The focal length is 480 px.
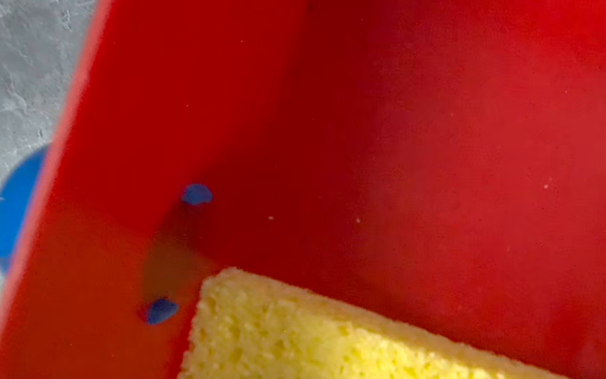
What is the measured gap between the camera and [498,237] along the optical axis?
0.423 feet

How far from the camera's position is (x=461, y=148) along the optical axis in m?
0.133

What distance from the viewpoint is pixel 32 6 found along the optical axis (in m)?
0.288

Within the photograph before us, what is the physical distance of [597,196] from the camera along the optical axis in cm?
12.2

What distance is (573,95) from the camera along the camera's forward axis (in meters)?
0.125

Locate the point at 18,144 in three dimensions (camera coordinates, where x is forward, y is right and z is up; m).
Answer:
(0.289, -0.138, 0.021)

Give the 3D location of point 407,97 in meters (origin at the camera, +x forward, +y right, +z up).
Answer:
(0.137, 0.032, 0.025)

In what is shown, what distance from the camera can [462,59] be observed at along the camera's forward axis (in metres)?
0.134

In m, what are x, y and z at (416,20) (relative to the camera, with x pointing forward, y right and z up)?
(0.137, 0.034, 0.046)

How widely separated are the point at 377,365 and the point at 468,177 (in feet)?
0.184

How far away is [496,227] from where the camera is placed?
0.129 metres

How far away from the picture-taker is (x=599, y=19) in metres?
0.124

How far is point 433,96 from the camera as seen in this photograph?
136mm
